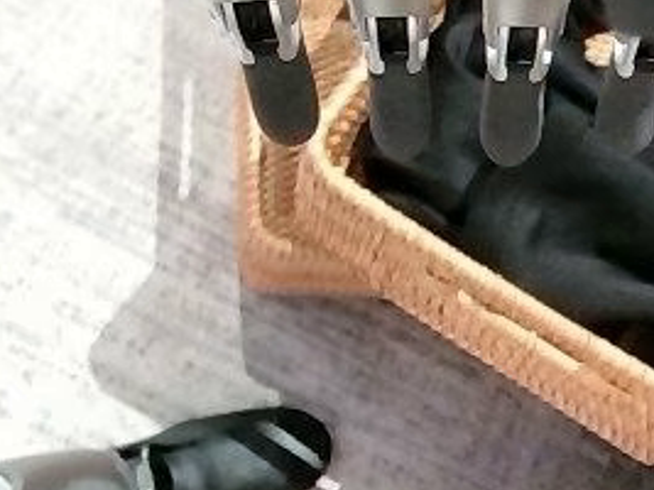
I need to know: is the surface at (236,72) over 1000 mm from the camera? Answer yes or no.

no

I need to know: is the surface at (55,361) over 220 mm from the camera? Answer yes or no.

yes

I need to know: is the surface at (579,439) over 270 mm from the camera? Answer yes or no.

yes

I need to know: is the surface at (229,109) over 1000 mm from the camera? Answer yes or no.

no

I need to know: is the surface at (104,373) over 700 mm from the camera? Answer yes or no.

no

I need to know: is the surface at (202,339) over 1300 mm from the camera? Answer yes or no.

no

